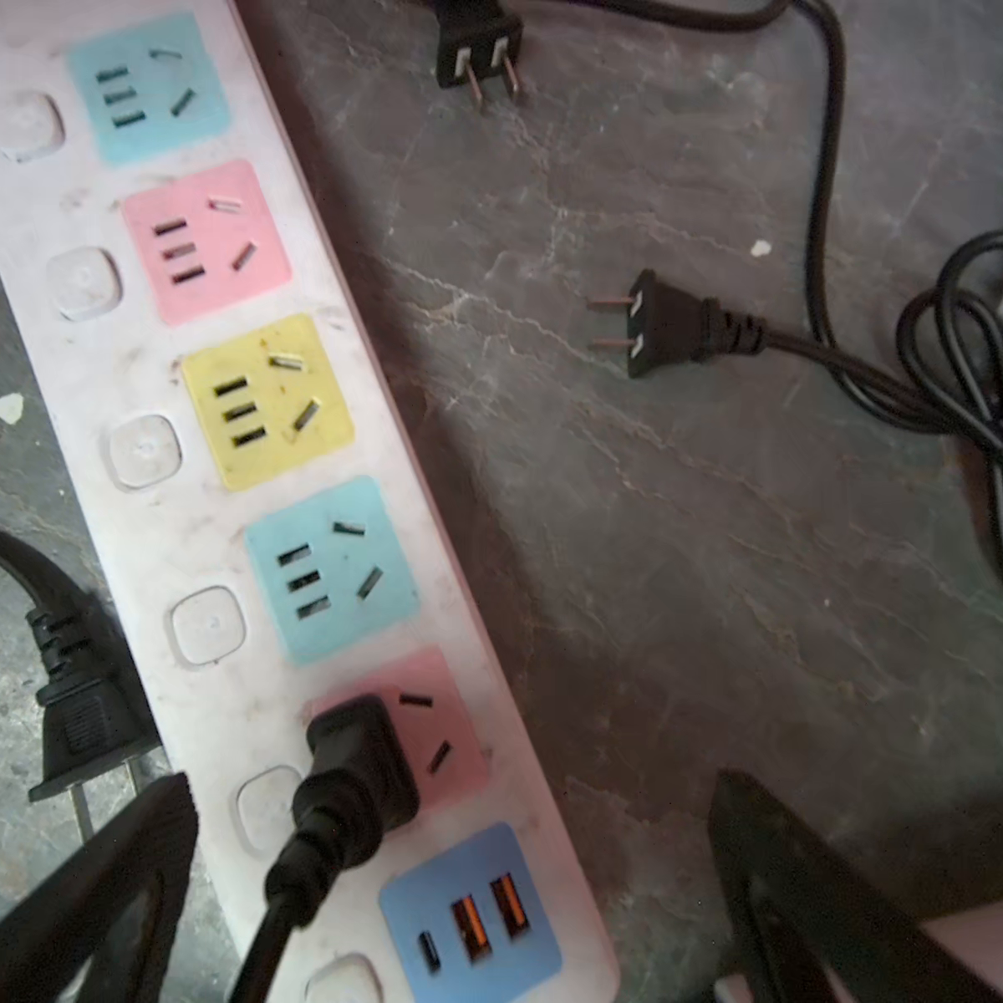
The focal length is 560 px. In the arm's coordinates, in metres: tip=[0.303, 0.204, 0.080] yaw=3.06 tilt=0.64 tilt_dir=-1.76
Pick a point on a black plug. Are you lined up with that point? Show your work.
Black plug: pixel (361, 764)
Spot straight below the gripper: (440, 749)
Gap right in the picture ≈ -0.017 m
Gap up in the picture ≈ 0.002 m
Picture right, in the arm's axes = (cos(yaw), sin(yaw)) = (cos(3.06), sin(3.06)) = (-0.997, 0.082)
Picture up, in the arm's axes = (-sin(yaw), cos(yaw)) = (-0.082, -0.997)
Move = gap right · picture right + gap up · picture up = -0.017 · (-0.997, 0.082) + 0.002 · (-0.082, -0.997) = (0.017, -0.003) m
Target = tip + move = (0.303, 0.204) + (0.017, -0.003) = (0.320, 0.201) m
Distance to move = √(0.017² + (-0.003)²) = 0.017 m
Lined up (within 0.02 m)? 0.017 < 0.02, so yes
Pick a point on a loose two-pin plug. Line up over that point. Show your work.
Loose two-pin plug: pixel (667, 326)
Spot straight below the gripper: (440, 749)
Gap right in the picture ≈ 0.066 m
Gap up in the picture ≈ 0.108 m
Picture right, in the arm's axes = (cos(yaw), sin(yaw)) = (cos(3.06), sin(3.06)) = (-0.997, 0.082)
Picture up, in the arm's axes = (-sin(yaw), cos(yaw)) = (-0.082, -0.997)
Move = gap right · picture right + gap up · picture up = 0.066 · (-0.997, 0.082) + 0.108 · (-0.082, -0.997) = (-0.075, -0.102) m
Target = tip + move = (0.303, 0.204) + (-0.075, -0.102) = (0.228, 0.102) m
Distance to move = √((-0.075)² + (-0.102)²) = 0.127 m
Lined up to begin with (within 0.02 m)? 0.127 ≥ 0.02, so no
